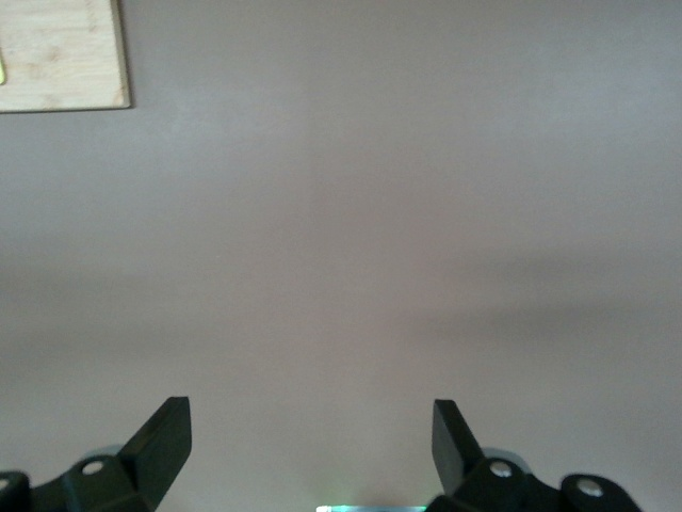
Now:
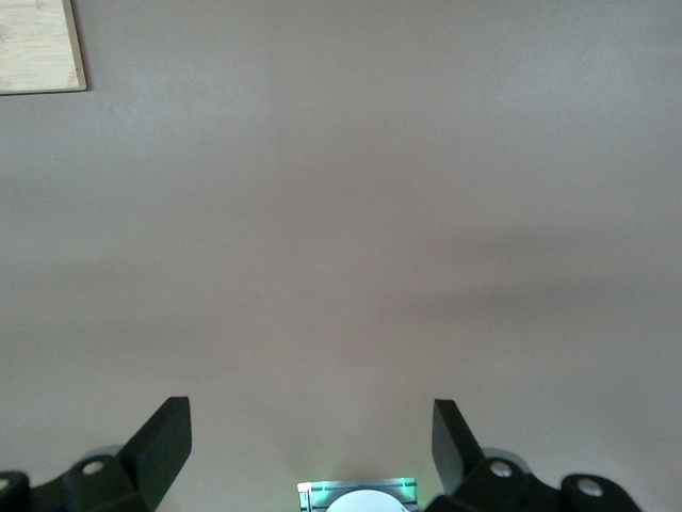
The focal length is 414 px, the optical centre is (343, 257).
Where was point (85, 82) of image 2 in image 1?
[129, 100]
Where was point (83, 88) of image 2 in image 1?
[127, 105]
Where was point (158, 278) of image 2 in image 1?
[187, 292]
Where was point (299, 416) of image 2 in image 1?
[322, 437]
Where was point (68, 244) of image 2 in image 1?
[103, 256]
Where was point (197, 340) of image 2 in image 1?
[223, 355]
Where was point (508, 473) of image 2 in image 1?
on the gripper
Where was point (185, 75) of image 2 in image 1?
[225, 95]
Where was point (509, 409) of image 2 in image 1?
[538, 438]
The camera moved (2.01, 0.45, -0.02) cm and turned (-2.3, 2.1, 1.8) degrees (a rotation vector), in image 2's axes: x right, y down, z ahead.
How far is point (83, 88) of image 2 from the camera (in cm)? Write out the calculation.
Same point in image 1: (127, 105)
Lens distortion: small
With the camera's turn undone = (127, 105) rotated by (2.3, -2.1, -1.8) degrees = (99, 90)
Shift in x = 99 - 83 = 16 px
Pixels from centre = 99 - 343 = -244 px
Depth = (focal length * move right - pixels from centre * move ahead) / shift = (414 * 2.01 - (-244) * (-0.02)) / 16 = (832.14 - 4.88) / 16 = 827.26 / 16 = 51.7 cm
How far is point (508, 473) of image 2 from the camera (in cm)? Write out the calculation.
Same point in image 1: it moves with the camera, so can't triangulate
Estimated depth ~ 10.1 cm
